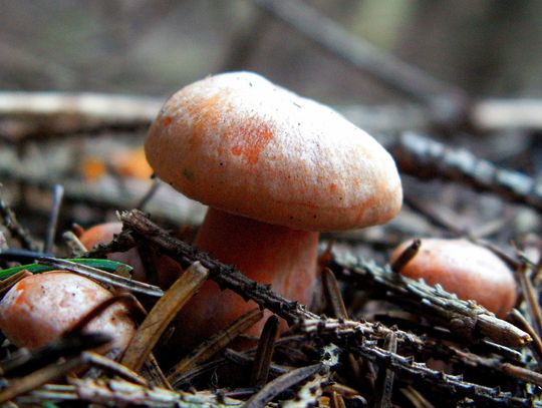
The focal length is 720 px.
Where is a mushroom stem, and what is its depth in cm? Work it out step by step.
Pixel: (256, 263)
Opposite edges: (178, 326), (316, 232)
Apparent span = sqrt((316 - 178)^2 + (326 - 232)^2) = 167 px
Real span: about 3.2 cm
Distance from the camera = focal length * real span / apparent span = 720 * 3.2 / 167 = 13.8 cm
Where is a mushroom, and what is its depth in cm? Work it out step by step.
Pixel: (265, 184)
Opposite edges: (213, 76), (309, 303)
Apparent span = sqrt((309 - 213)^2 + (303 - 76)^2) = 246 px
Real span: about 4.3 cm
Distance from the camera = focal length * real span / apparent span = 720 * 4.3 / 246 = 12.6 cm
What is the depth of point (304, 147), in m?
0.123
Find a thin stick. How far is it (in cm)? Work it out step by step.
Pixel: (102, 276)
Opposite edges: (39, 258), (163, 294)
Apparent span = sqrt((163 - 39)^2 + (294 - 258)^2) = 129 px
Real span: about 2.1 cm
Distance from the camera = focal length * real span / apparent span = 720 * 2.1 / 129 = 11.7 cm
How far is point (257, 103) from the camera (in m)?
0.128
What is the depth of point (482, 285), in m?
0.142
